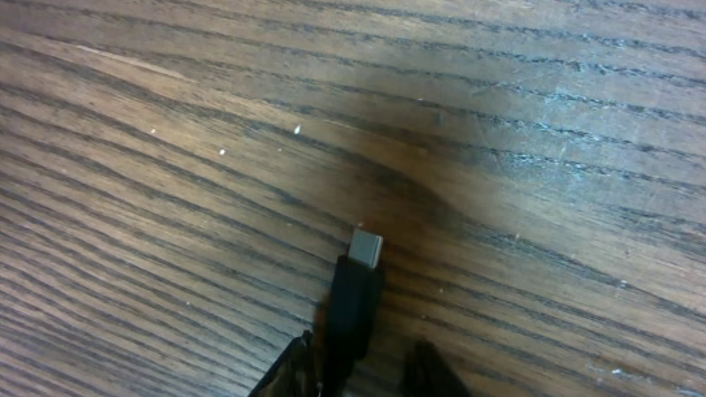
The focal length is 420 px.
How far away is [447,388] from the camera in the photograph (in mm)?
67

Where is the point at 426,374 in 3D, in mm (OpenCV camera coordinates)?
(14, 32, 76)

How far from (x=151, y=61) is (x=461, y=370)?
0.104m

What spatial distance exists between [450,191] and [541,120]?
24 millimetres

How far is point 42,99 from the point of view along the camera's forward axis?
0.367ft

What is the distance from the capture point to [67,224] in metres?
0.113

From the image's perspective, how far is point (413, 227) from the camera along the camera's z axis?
9.5cm

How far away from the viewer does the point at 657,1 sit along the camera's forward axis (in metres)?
0.082

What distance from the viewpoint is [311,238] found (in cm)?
10.0

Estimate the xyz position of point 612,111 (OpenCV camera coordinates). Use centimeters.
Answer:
(5.4, -1.8, 8.5)

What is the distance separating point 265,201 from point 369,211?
0.025 meters

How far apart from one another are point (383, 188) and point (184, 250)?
5.2 cm

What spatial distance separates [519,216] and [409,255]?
1.00 inches

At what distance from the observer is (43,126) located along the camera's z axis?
0.112 meters

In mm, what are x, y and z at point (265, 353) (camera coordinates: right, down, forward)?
(-21, 38, 104)

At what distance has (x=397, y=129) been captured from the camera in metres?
0.094

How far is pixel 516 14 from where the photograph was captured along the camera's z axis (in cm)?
8.8

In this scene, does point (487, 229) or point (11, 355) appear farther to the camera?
point (11, 355)

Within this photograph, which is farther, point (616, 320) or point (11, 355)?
point (11, 355)

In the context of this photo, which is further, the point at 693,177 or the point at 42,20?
the point at 42,20

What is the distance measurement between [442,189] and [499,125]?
18 mm
